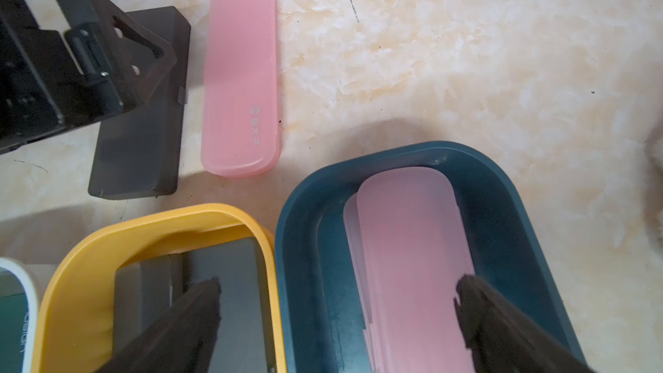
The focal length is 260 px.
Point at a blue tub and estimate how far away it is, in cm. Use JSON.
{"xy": [319, 296], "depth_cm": 22.0}
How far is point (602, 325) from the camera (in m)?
0.21
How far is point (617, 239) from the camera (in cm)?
22.2
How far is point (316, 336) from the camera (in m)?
0.20
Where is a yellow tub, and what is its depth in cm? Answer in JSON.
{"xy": [76, 314], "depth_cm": 19.3}
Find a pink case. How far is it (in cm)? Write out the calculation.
Position in the image: (241, 110)
Opposite edges: (204, 77), (276, 77)
Apparent size = 276 − 204 = 72 px
Physical size ≈ 8.1 cm
Depth = focal length × physical size ÷ apparent size = 260 × 8.1 ÷ 72 = 29.2 cm
